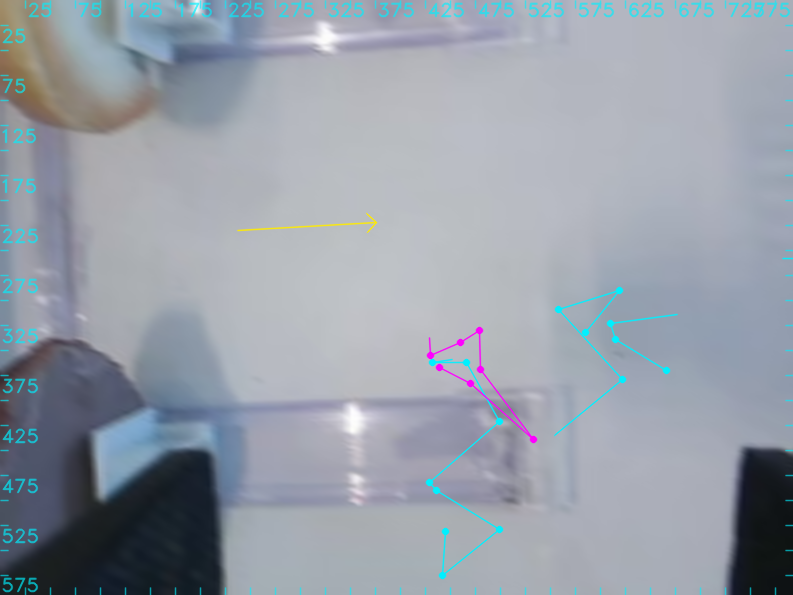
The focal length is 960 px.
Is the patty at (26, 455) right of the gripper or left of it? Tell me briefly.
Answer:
Pretty sure it's left.
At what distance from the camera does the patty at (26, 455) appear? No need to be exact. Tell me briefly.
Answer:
It's 25 centimetres away.
